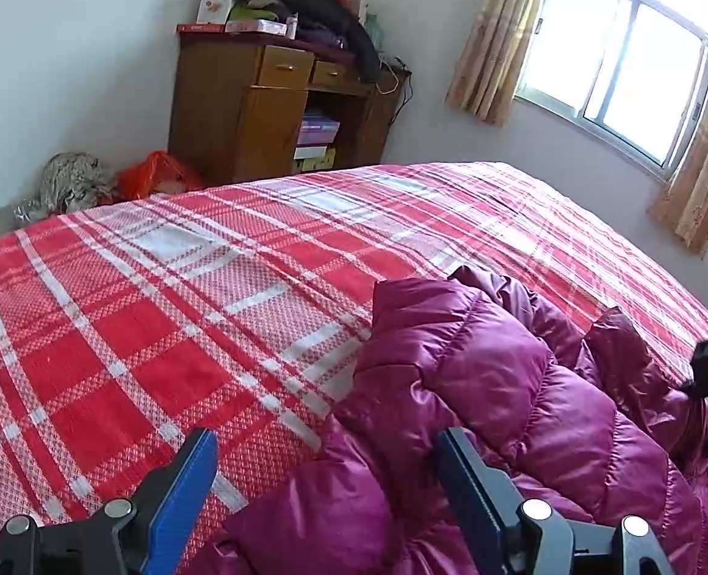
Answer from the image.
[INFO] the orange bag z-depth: 1.3m
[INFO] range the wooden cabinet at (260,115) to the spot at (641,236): 1.8m
